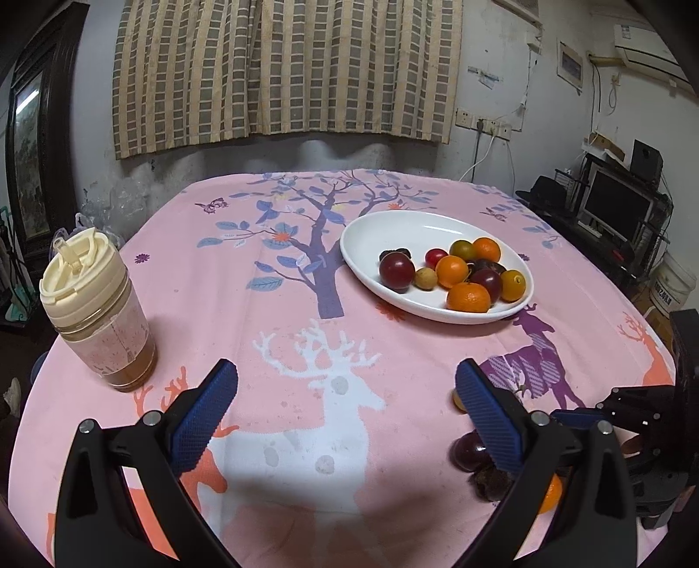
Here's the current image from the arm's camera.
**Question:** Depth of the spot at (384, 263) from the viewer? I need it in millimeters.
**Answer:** 280 mm

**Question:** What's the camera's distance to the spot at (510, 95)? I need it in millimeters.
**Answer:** 877 mm

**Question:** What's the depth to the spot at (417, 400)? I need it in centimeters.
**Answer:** 19.3 cm

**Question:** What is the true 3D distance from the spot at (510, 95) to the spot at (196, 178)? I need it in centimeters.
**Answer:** 152.6 cm

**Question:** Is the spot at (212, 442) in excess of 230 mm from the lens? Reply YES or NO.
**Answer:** NO

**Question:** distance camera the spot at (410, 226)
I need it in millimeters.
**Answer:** 409 mm

